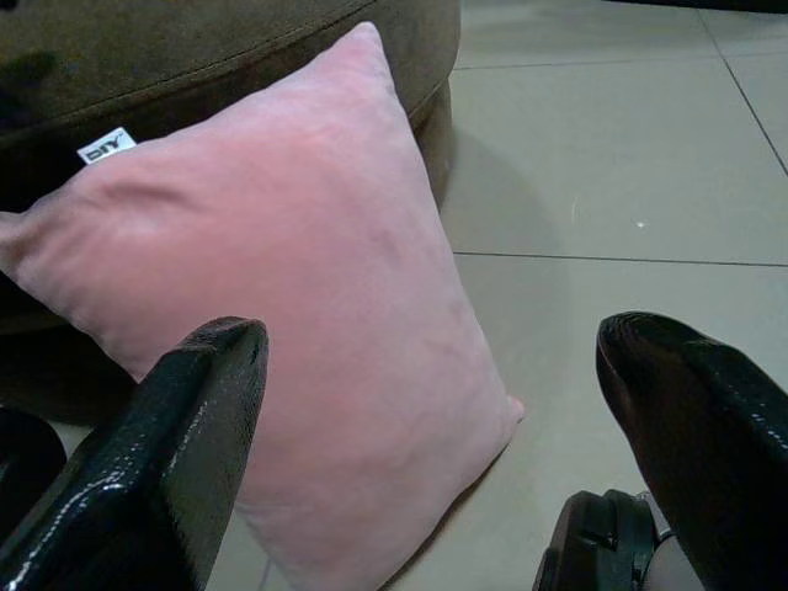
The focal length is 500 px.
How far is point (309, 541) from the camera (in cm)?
33.4
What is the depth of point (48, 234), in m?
0.258
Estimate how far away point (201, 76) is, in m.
0.333
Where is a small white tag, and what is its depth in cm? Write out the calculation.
Pixel: (116, 140)
Opposite edges: (83, 158), (129, 135)
Span in pixels = sqrt((129 - 83)^2 + (158 - 135)^2) = 51 px
Real span ≈ 2.9 cm
Distance from the camera = focal length * real span / span in pixels = 500 * 2.9 / 51 = 28.4 cm
